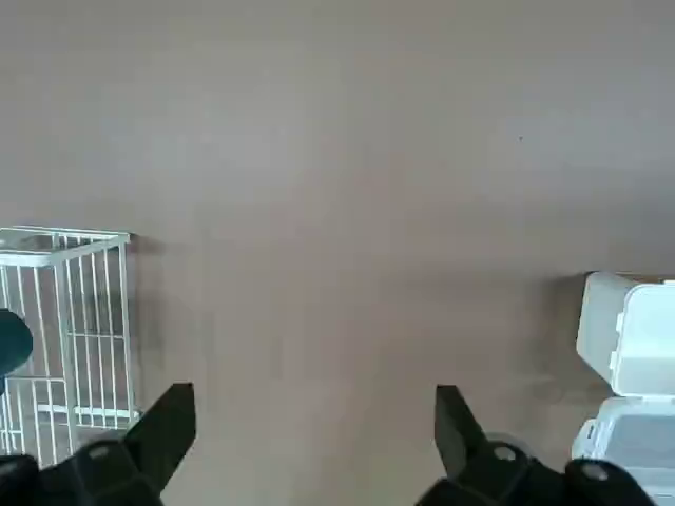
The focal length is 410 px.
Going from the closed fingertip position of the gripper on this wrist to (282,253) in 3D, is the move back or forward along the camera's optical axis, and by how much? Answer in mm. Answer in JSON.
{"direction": "forward", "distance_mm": 448}

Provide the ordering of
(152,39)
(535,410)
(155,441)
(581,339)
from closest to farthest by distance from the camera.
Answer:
(155,441) < (152,39) < (581,339) < (535,410)

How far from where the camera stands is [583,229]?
1.902 ft

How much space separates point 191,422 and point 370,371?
1.696 ft

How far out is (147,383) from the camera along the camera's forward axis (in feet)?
2.145

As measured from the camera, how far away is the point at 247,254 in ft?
1.989

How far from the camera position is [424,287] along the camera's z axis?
606mm

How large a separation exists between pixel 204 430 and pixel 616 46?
2.693ft

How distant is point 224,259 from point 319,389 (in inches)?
9.86

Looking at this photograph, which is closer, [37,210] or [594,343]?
[594,343]

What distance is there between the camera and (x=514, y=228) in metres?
0.583

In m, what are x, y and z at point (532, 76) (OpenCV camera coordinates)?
(0.258, -0.244, 0.542)

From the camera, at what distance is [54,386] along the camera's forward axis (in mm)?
657

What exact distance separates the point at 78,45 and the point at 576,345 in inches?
32.88

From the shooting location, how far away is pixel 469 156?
56.6cm

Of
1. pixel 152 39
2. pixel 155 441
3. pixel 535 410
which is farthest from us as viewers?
pixel 535 410

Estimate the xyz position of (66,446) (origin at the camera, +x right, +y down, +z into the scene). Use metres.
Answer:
(-0.456, 0.314, 0.678)

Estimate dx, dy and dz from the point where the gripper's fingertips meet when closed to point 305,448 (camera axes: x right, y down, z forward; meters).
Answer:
(-0.047, 0.260, 0.511)

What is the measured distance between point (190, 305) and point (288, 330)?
0.509 feet

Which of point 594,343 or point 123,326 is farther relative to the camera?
point 123,326

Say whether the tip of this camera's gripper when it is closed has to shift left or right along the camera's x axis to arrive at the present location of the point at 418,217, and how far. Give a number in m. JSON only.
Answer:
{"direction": "right", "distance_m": 0.121}

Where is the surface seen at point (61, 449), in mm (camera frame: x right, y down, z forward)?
(-465, 320, 679)

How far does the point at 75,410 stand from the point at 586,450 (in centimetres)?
77.8

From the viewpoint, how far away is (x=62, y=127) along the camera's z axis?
22.84 inches

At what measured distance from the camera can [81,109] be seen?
1.883ft

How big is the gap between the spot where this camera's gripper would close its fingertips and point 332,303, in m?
0.461
